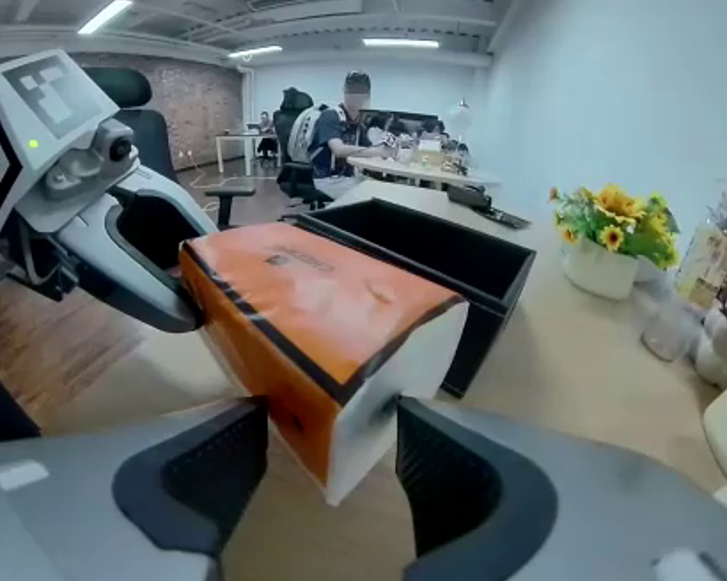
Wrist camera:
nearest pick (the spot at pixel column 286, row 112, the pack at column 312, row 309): the pack at column 312, row 309
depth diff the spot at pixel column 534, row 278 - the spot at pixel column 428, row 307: 29.9 centimeters
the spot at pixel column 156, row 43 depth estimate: 266.7 centimeters
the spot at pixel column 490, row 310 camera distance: 16.2 centimeters
